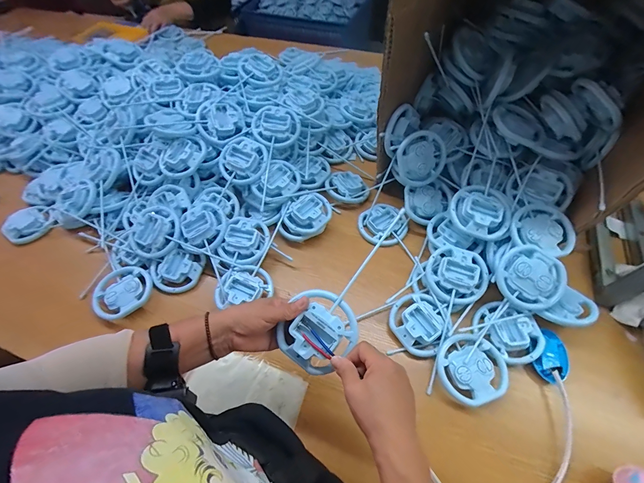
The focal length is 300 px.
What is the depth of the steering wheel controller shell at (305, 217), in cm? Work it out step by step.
Endpoints: (283, 217), (331, 217)
Actual span ≈ 10.2 cm
Span in pixels = 331 − 283 = 48 px
Depth = focal length × actual span / span in pixels = 300 × 10.2 / 48 = 63.8 cm
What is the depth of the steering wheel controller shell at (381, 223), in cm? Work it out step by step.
Endpoints: (357, 225), (408, 225)
Actual span ≈ 11.0 cm
Span in pixels = 408 − 357 = 51 px
Depth = focal length × actual span / span in pixels = 300 × 11.0 / 51 = 64.7 cm
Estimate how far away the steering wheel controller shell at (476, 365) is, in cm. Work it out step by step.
Endpoints: (471, 334), (471, 407)
Actual span ≈ 11.5 cm
Span in pixels = 407 − 334 = 73 px
Depth = focal length × actual span / span in pixels = 300 × 11.5 / 73 = 47.3 cm
